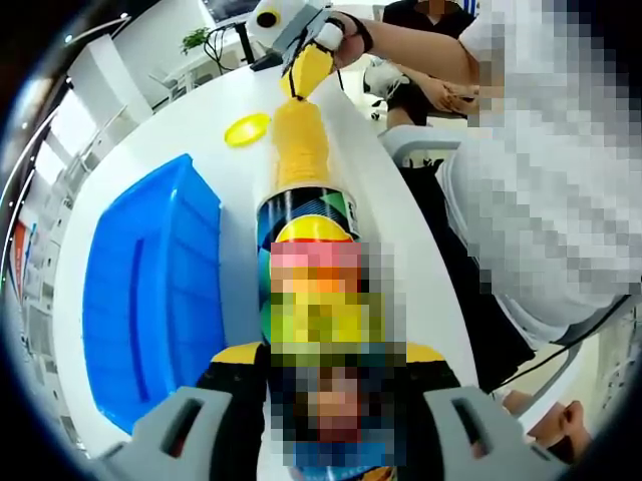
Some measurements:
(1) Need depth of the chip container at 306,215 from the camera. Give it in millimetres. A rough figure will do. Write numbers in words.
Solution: One hundred five millimetres.
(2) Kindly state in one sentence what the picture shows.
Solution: The picture shows a wide-angle view from a gripper positioned around a colourful can on a white table, beside a blue plastic box.
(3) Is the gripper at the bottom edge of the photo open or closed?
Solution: The gripper is partly open, with its jaws apart on either side of an object.
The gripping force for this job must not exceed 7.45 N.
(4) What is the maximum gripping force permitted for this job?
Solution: 7.45 N
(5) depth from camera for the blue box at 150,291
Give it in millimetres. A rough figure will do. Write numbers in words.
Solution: One hundred sixty-eight millimetres.
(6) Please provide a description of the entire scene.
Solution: A gripper reaches over a white table, with a colourful cylindrical can between its jaws, a blue plastic box to the left and a yellow lid lying farther back. A person seated on the right holds a device with yellow tips near the far end of the can. The background appears to be a bright indoor room with a green plant and another person.
